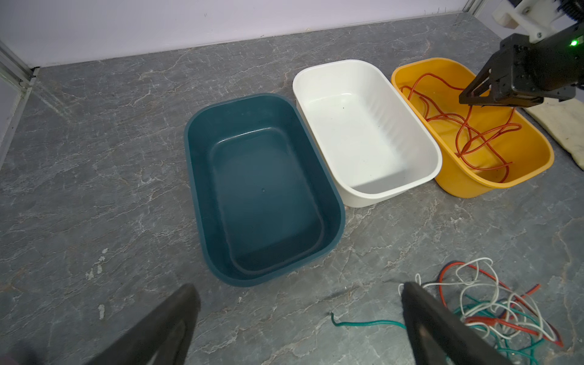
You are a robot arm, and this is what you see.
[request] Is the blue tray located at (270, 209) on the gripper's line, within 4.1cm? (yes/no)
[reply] No
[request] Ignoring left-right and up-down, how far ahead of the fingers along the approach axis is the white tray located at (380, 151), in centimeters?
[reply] 28.2cm
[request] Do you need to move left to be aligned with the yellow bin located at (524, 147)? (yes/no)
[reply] No
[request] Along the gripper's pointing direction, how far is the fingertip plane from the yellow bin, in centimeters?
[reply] 25.0cm
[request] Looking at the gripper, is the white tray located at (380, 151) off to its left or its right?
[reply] Right
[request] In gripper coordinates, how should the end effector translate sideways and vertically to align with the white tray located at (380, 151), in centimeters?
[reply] Right: 15.4cm, down: 3.3cm
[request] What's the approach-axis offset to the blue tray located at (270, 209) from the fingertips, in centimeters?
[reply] 19.1cm
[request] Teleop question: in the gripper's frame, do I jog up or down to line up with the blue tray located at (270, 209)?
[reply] Down
